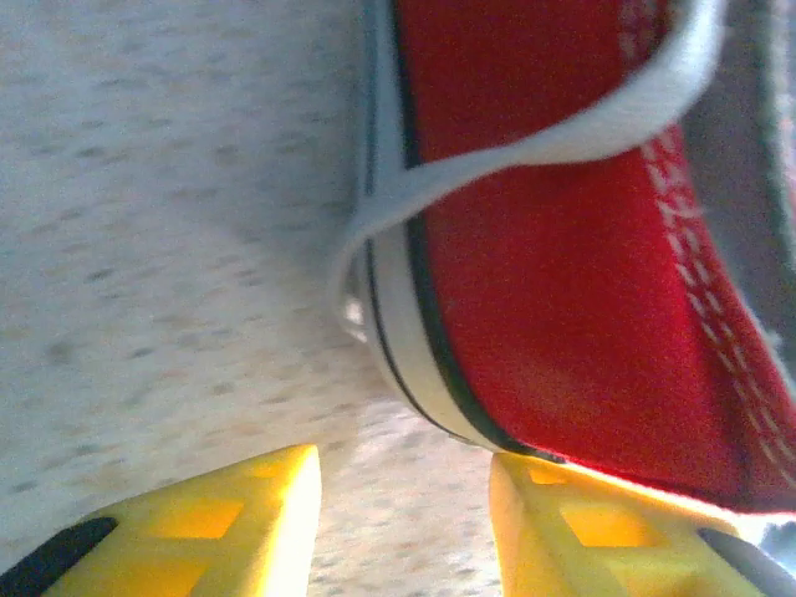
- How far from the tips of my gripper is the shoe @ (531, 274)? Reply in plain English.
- Around 4.7 cm, I'd say.
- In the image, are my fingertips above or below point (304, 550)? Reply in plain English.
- In the image, the fingertips are above point (304, 550).
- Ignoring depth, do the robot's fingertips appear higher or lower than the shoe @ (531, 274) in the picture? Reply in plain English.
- The robot's fingertips are lower in the picture.
